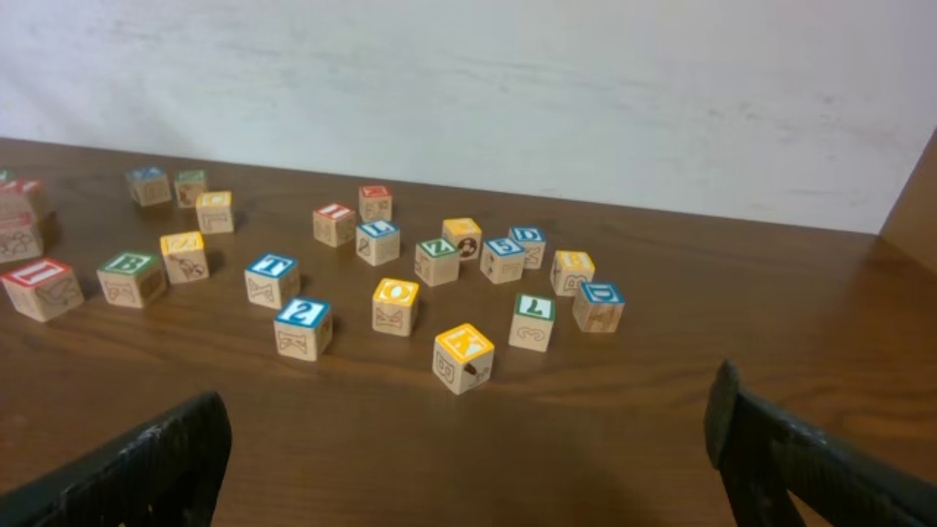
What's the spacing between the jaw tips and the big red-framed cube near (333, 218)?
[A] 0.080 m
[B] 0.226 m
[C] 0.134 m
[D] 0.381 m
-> [D]
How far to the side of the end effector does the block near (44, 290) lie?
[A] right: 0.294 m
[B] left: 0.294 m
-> [B]
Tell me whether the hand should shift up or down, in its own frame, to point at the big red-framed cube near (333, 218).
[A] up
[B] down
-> [B]
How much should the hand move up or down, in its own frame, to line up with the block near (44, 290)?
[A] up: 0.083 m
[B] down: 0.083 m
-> [B]
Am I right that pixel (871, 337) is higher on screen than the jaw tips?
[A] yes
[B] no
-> [A]
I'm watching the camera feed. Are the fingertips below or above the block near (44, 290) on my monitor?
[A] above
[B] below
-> [B]
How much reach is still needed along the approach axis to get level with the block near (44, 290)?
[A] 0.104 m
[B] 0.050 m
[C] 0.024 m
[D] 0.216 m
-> [D]
